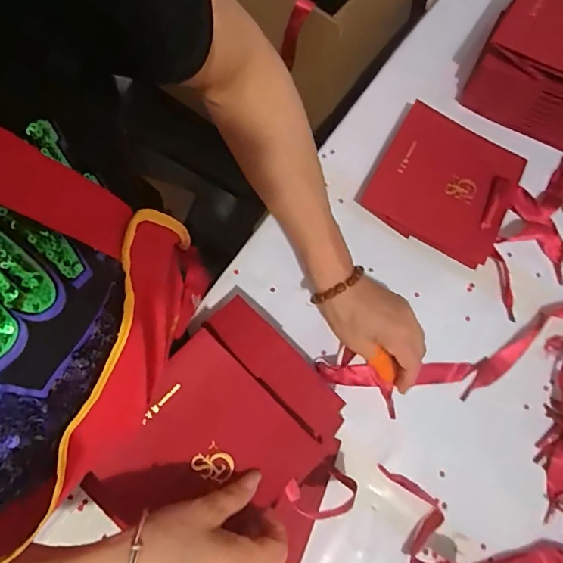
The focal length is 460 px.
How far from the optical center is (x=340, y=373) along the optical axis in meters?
0.435

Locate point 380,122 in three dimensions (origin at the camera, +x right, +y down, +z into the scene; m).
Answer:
(0.114, -0.183, 0.525)

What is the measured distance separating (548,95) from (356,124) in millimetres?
196

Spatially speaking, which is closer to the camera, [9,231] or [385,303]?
[9,231]

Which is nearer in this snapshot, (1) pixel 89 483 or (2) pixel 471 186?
(1) pixel 89 483

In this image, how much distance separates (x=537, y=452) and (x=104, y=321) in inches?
16.69

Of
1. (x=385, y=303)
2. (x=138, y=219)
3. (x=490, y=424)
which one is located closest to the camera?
(x=138, y=219)

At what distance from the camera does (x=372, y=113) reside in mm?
525

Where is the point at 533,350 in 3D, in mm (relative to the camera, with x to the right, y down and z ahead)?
(253, 69, 456)

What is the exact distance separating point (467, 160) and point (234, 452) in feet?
1.216

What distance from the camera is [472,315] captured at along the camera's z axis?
46.5cm

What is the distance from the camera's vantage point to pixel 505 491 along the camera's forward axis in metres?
0.424

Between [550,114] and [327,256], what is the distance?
1.008 ft

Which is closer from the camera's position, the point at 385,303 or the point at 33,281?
the point at 33,281

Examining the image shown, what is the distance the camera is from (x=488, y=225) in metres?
0.464

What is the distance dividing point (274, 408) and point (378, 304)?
12.5 cm

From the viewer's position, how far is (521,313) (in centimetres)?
46.4

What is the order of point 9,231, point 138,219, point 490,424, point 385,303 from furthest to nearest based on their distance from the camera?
point 490,424
point 385,303
point 138,219
point 9,231

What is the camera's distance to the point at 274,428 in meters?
0.376

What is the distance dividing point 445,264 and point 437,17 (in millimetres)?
312

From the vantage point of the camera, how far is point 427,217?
48.4 centimetres

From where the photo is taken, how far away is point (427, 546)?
0.409 m

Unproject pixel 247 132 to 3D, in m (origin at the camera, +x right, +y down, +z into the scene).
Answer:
(-0.026, -0.112, 0.342)
